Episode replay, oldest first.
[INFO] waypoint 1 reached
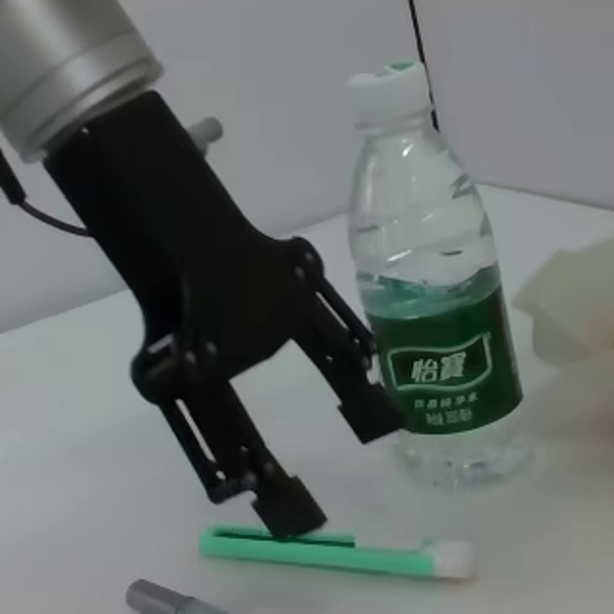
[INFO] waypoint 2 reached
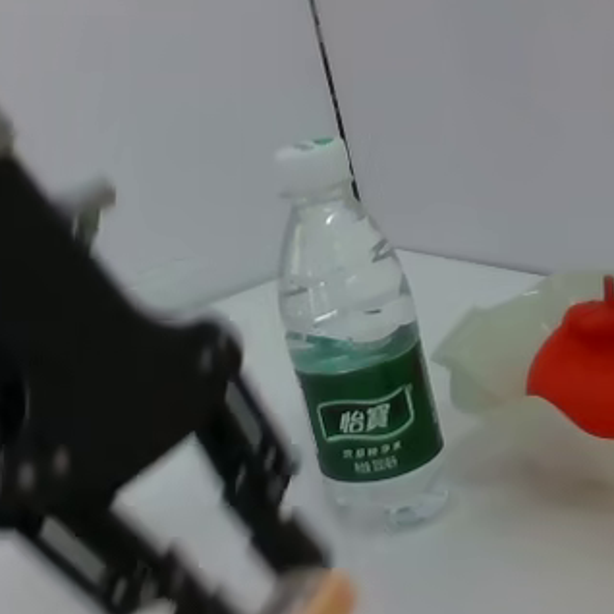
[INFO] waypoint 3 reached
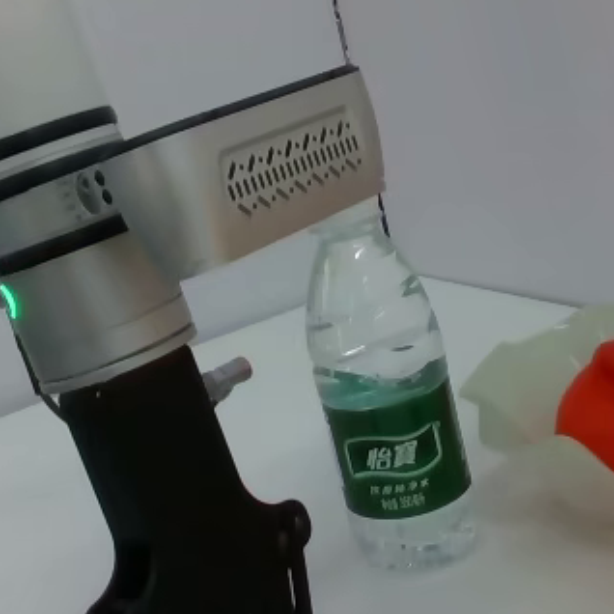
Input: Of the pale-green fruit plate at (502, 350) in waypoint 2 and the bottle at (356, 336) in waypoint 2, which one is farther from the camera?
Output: The pale-green fruit plate.
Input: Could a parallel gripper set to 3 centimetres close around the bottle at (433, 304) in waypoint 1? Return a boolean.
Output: False
